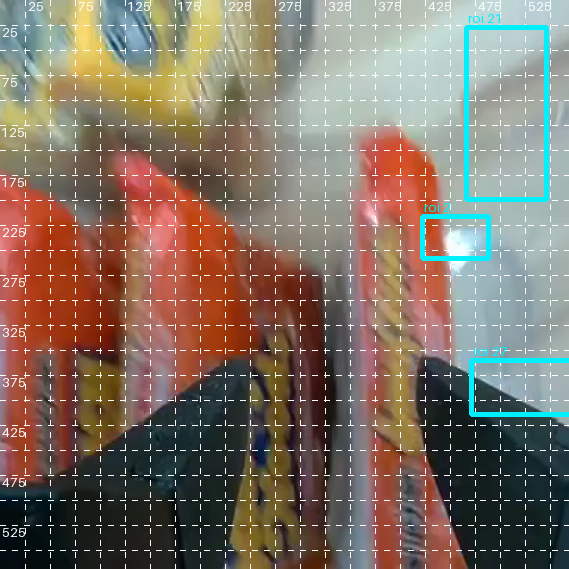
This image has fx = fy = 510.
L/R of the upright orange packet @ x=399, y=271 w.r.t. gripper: Right.
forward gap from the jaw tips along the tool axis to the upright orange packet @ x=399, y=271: 46 millimeters.
